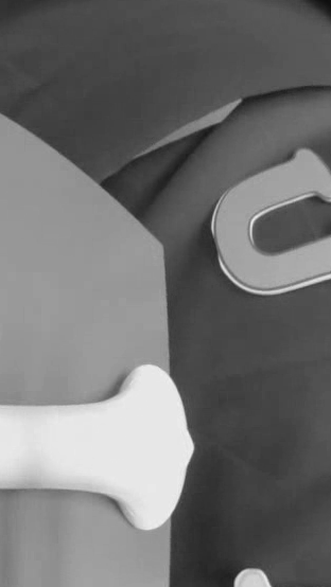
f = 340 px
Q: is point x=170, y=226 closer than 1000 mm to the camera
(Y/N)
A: Y
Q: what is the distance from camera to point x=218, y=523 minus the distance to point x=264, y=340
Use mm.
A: -80 mm
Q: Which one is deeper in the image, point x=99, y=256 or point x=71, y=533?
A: point x=99, y=256
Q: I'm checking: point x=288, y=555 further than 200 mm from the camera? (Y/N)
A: Y
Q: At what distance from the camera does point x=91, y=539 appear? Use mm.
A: 146 mm
